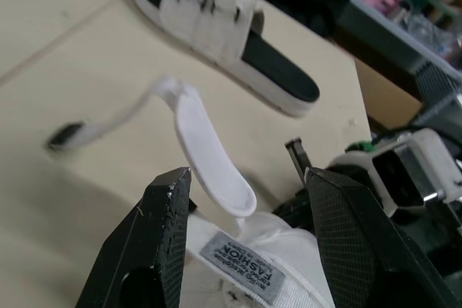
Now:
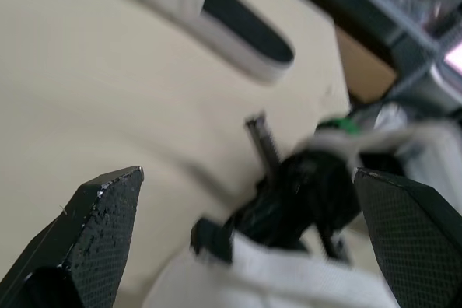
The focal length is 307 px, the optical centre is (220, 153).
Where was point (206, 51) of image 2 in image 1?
[243, 91]
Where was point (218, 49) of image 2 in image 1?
[254, 89]
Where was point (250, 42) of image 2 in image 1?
[281, 83]
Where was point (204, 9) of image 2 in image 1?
[242, 57]
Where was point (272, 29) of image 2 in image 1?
[299, 70]
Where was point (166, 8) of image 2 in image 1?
[211, 57]
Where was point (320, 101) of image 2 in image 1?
[344, 132]
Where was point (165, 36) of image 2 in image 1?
[209, 80]
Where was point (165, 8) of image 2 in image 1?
[210, 57]
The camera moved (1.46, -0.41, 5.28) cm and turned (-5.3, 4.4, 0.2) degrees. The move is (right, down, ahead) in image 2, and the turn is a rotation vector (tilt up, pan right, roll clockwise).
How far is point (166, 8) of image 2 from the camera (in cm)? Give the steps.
In image 1: (211, 57)
Lens distortion: small
With the camera's turn undone = (211, 57) rotated by (5.3, -4.4, -0.2) degrees = (186, 24)
Disparity in x = 186 - 166 = 20 px
Pixels from centre = 186 - 220 = -34 px
Depth = (focal length * move right - pixels from centre * move ahead) / disparity = (307 * 1.46 - (-34) * 5.28) / 20 = (448.22 - (-179.52)) / 20 = 627.74 / 20 = 31.4 cm
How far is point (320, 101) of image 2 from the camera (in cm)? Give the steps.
In image 1: (344, 132)
Lens distortion: small
With the camera's turn undone = (344, 132) rotated by (5.3, -4.4, -0.2) degrees = (318, 104)
Disparity in y = 104 - 101 = 3 px, too small to triangulate
Depth by eye ≈ 40.7 cm
